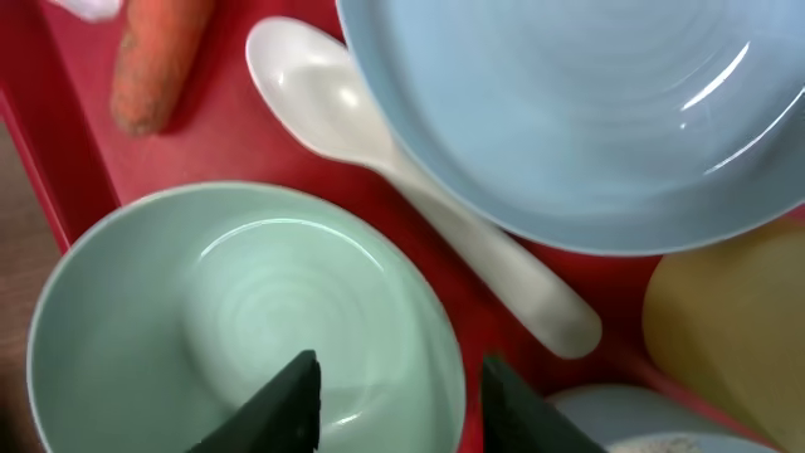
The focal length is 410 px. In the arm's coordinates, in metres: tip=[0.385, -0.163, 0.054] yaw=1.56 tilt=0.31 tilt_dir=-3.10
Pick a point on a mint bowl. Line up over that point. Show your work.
Mint bowl: at (150, 313)
Spot straight below the gripper: (402, 312)
Gap right in the picture ≈ -0.081 m
Gap up in the picture ≈ 0.000 m
Picture right, in the arm's axes = (cos(yaw), sin(yaw)) = (cos(1.56), sin(1.56)) = (0.011, 1.000)
Picture up, in the arm's axes = (-sin(yaw), cos(yaw)) = (-1.000, 0.011)
Move = gap right * picture right + gap up * picture up = -0.081 * (0.011, 1.000) + 0.000 * (-1.000, 0.011) = (-0.001, -0.081) m
New position = tip + move = (0.385, -0.163) + (-0.001, -0.081) = (0.384, -0.244) m
Length of the move = sqrt((-0.001)^2 + (-0.081)^2) = 0.081 m
Lined up already (within 0.02 m)? 0.081 >= 0.02, so no
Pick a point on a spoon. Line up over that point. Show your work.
Spoon: at (415, 195)
Spot straight below the gripper: (402, 312)
Gap right in the picture ≈ 0.005 m
Gap up in the picture ≈ 0.037 m
Picture right, in the arm's axes = (cos(yaw), sin(yaw)) = (cos(1.56), sin(1.56)) = (0.011, 1.000)
Picture up, in the arm's axes = (-sin(yaw), cos(yaw)) = (-1.000, 0.011)
Move = gap right * picture right + gap up * picture up = 0.005 * (0.011, 1.000) + 0.037 * (-1.000, 0.011) = (-0.037, 0.005) m
New position = tip + move = (0.385, -0.163) + (-0.037, 0.005) = (0.348, -0.158) m
Length of the move = sqrt((-0.037)^2 + 0.005^2) = 0.037 m
Lined up already (within 0.02 m)? 0.037 >= 0.02, so no
